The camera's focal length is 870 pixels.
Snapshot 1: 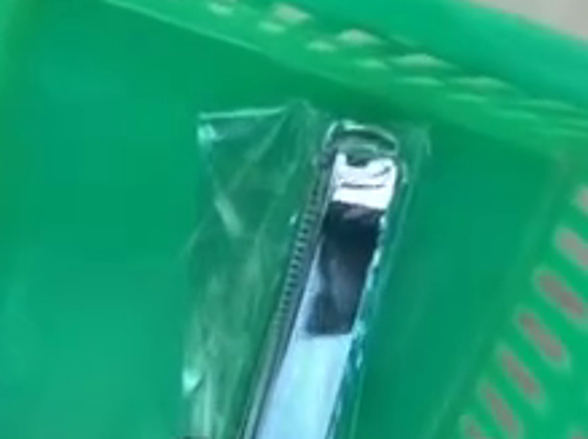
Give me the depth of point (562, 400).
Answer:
Around 119 mm.
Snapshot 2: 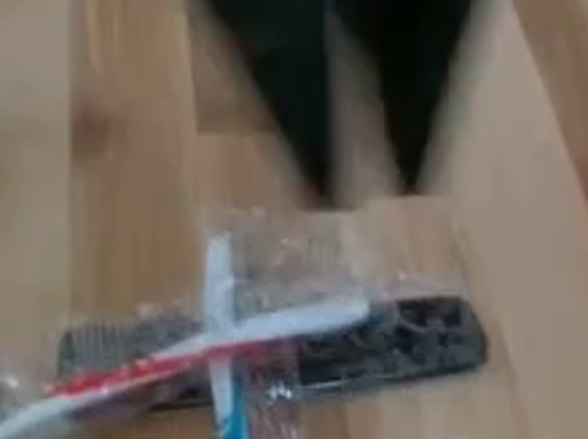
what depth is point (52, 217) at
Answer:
The depth is 273 mm.
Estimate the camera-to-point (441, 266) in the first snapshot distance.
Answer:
Roughly 137 mm from the viewpoint.
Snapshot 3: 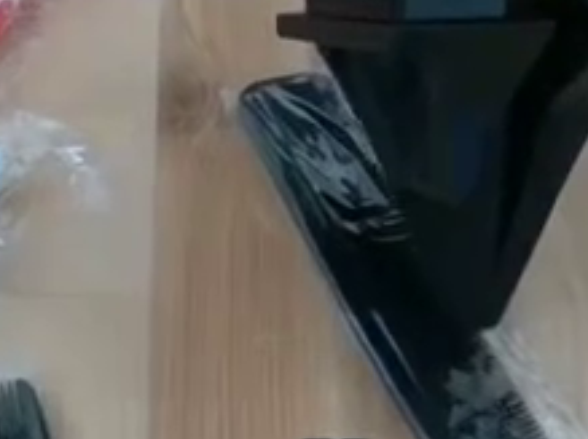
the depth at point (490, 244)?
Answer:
Estimated at 187 mm.
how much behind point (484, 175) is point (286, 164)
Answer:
56 mm more distance.
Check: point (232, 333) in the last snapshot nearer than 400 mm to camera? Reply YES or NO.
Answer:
YES.
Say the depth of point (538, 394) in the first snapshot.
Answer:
Point (538, 394) in the first snapshot sits about 125 mm away.
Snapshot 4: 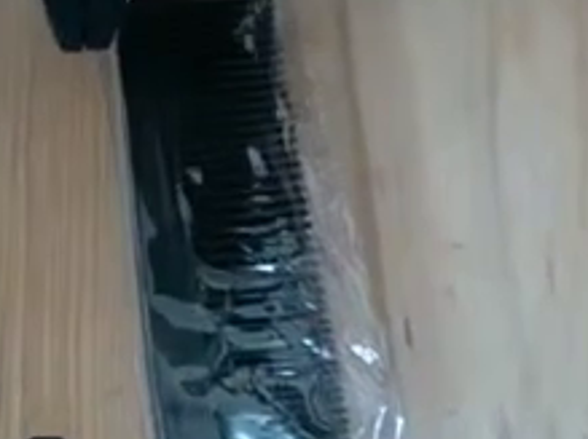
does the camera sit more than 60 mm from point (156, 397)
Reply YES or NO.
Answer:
YES.
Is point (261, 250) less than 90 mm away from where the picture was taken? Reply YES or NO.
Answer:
NO.
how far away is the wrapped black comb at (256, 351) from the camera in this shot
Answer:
I'd say 136 mm.
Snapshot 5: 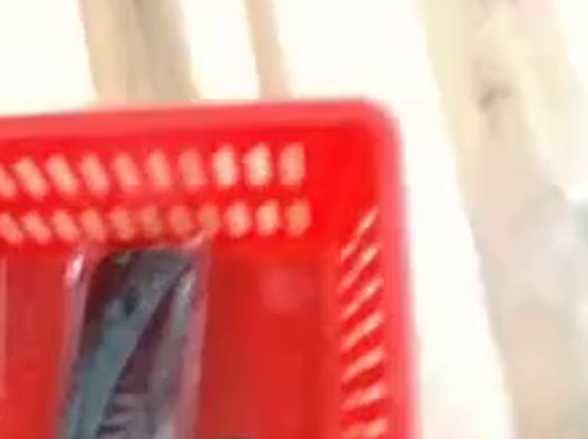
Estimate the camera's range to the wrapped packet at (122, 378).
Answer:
206 mm.
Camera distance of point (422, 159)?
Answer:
About 226 mm from the camera.
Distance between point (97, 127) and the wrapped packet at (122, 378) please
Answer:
It comes to 66 mm.
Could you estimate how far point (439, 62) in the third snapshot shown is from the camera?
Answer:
Approximately 163 mm.
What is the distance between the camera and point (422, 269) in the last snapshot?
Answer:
218 mm.
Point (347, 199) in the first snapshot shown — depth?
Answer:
132 mm, roughly.
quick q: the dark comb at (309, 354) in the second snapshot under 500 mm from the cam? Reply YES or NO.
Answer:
YES.
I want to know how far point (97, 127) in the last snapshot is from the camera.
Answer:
It's roughly 171 mm from the lens.
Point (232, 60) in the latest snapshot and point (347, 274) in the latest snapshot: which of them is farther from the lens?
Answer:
The farther one is point (232, 60) in the latest snapshot.
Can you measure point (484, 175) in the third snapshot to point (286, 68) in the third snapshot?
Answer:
About 94 mm apart.
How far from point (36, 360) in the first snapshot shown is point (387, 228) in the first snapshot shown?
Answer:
About 62 mm, straight-line.
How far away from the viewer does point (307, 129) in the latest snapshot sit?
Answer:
Maybe 172 mm.
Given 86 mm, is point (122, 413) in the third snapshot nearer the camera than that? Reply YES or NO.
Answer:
NO.
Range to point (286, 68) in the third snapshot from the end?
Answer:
Its depth is about 256 mm.
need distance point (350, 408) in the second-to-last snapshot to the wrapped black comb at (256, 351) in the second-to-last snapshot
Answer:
17 mm or so.
